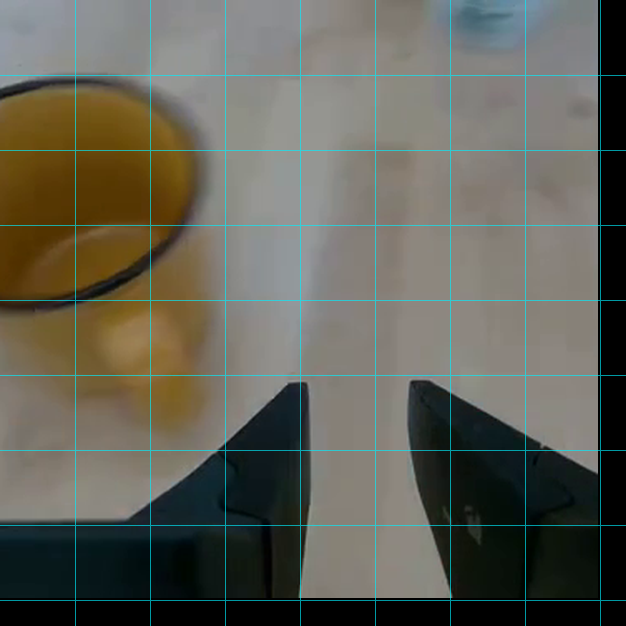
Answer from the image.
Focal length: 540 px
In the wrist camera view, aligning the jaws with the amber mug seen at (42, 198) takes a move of 13.5 centimetres left and 1.6 centimetres up.
